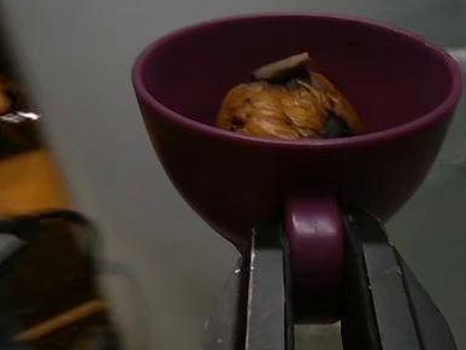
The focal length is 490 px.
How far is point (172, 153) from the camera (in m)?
0.123
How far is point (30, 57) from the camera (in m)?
0.320
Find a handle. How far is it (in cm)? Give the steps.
Pixel: (314, 232)
Opposite edges: (310, 197), (325, 322)
Apparent size = sqrt((325 - 310)**2 + (322 - 197)**2) = 126 px
Real size ~ 2.5 cm
Distance from the camera = focal length * real size / apparent size = 490 * 2.5 / 126 = 9.7 cm
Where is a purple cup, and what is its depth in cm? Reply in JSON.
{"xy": [237, 179], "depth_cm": 11.1}
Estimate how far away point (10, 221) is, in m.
0.201
